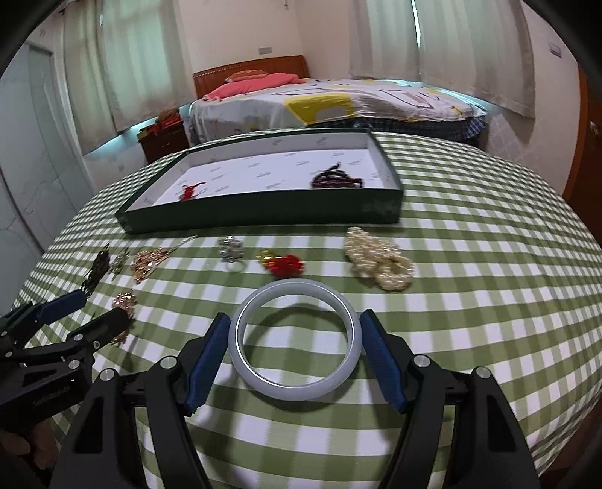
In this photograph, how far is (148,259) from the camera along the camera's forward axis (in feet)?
0.653

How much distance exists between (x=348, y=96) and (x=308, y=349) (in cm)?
70.0

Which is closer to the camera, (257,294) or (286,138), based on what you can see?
(257,294)

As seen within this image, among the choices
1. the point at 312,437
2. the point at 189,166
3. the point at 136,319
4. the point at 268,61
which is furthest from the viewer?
the point at 268,61

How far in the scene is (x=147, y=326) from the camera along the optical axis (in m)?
0.146

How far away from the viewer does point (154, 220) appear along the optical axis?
0.739ft

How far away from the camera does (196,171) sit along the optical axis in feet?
1.191

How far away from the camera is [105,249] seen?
0.790ft

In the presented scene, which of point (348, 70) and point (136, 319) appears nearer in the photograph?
point (136, 319)

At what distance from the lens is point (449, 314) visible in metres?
0.122

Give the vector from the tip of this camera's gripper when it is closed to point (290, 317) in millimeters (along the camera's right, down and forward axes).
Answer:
(-3, 1, 12)

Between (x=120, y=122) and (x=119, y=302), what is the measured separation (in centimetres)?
245.1

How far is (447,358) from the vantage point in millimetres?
103

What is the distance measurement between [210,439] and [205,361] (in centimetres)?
5.6

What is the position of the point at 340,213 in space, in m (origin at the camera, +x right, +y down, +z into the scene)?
(0.040, -0.038, 0.194)

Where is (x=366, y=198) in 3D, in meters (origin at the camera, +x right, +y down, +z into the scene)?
(0.059, -0.049, 0.177)

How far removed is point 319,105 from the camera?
1.747 ft

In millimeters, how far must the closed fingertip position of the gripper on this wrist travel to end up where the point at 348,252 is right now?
67

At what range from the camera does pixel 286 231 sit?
20.4 centimetres

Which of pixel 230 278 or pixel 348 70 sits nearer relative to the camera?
pixel 230 278

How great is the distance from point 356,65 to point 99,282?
2387 mm

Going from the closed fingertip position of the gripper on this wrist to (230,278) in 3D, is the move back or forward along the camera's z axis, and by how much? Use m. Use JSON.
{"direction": "forward", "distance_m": 0.043}

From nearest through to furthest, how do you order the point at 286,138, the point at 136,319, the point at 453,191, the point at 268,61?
1. the point at 136,319
2. the point at 453,191
3. the point at 286,138
4. the point at 268,61

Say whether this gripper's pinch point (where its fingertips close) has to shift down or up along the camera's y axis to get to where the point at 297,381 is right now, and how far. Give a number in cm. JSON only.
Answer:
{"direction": "down", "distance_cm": 2.9}

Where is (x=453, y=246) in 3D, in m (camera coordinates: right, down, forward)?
(0.136, -0.010, 0.163)

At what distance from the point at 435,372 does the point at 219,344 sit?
0.294ft

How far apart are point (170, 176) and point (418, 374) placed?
41.2 centimetres
